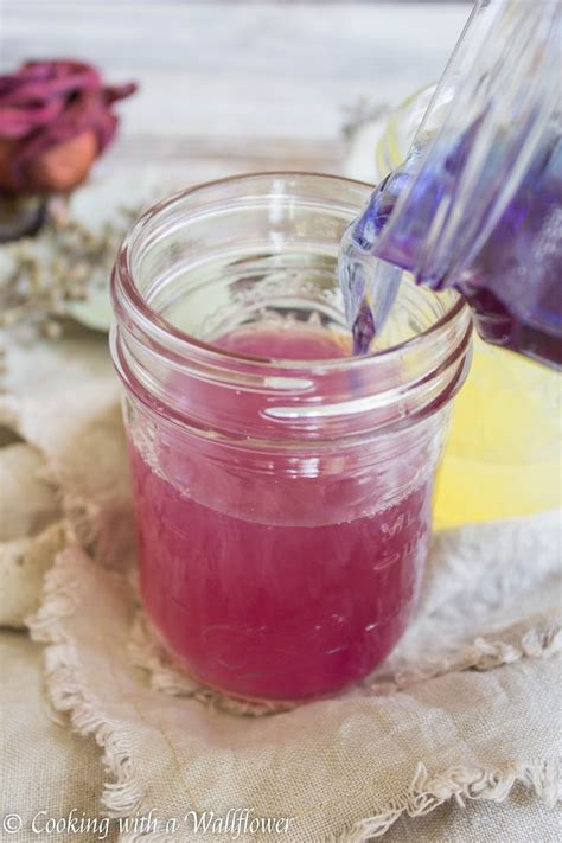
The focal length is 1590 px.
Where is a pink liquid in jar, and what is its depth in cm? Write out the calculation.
Pixel: (276, 562)
Endpoints: (219, 342), (344, 683)
Size in the image = sqrt((344 - 219)^2 + (683 - 342)^2) = 363 px
Real size ≈ 7.7 cm
Depth = focal length * real size / size in the image = 1590 * 7.7 / 363 = 33.7 cm
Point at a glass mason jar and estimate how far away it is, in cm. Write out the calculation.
Pixel: (275, 436)
Endpoints: (247, 177), (304, 696)
Size in the image = sqrt((304 - 247)^2 + (696 - 177)^2) = 522 px
Real size ≈ 11.0 cm
Depth = focal length * real size / size in the image = 1590 * 11.0 / 522 = 33.5 cm
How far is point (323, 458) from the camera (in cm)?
31.5
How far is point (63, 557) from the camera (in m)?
0.38
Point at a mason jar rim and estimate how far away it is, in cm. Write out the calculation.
Pixel: (278, 381)
Endpoints: (114, 278), (448, 398)
Size in the image = sqrt((448 - 114)^2 + (398 - 278)^2) = 355 px
Real size ≈ 7.0 cm
Depth = focal length * real size / size in the image = 1590 * 7.0 / 355 = 31.4 cm
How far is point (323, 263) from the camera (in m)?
0.37
